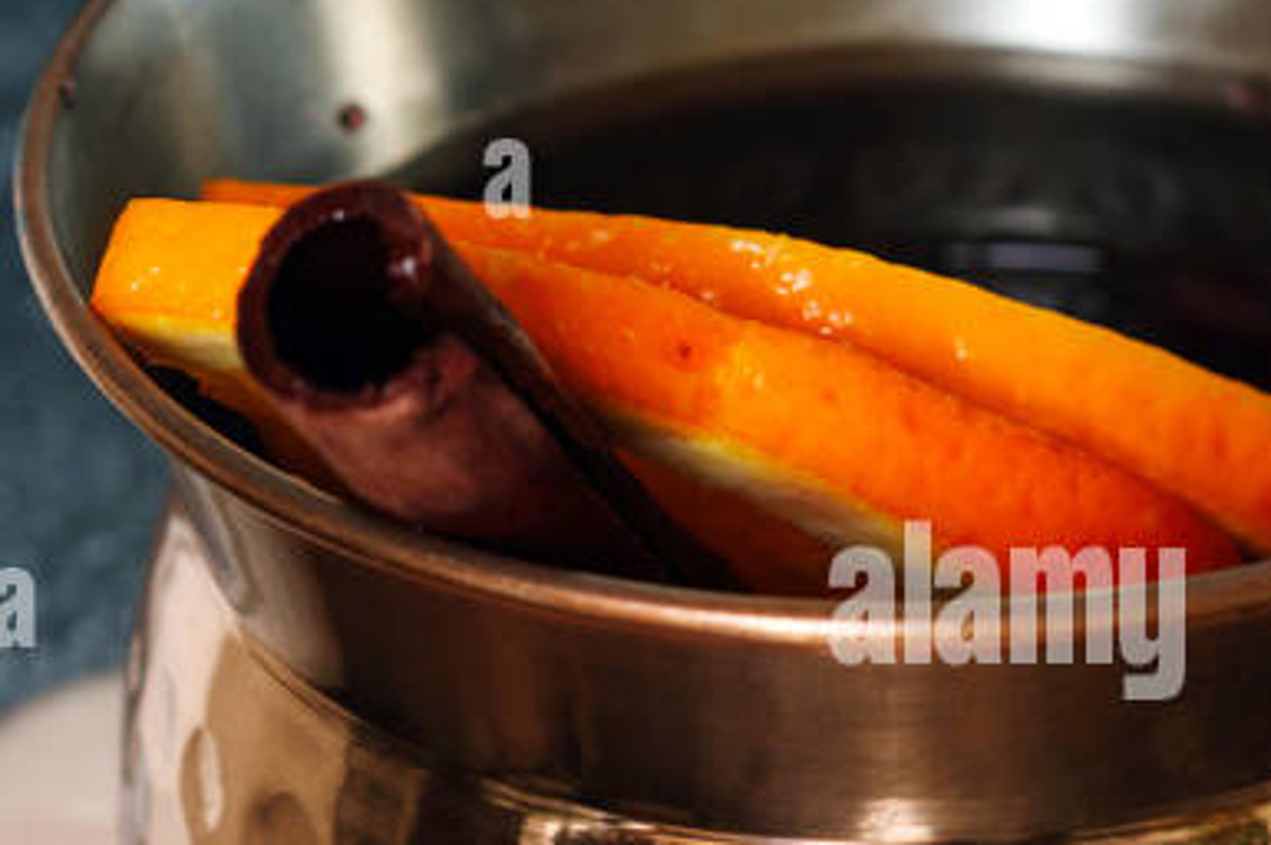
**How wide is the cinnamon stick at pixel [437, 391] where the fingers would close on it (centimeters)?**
approx. 1.1 centimeters

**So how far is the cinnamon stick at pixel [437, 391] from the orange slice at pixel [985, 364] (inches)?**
approx. 1.3 inches

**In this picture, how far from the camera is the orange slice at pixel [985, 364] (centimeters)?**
approx. 22.0 centimeters

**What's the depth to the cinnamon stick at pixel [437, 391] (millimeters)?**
approx. 199 millimeters

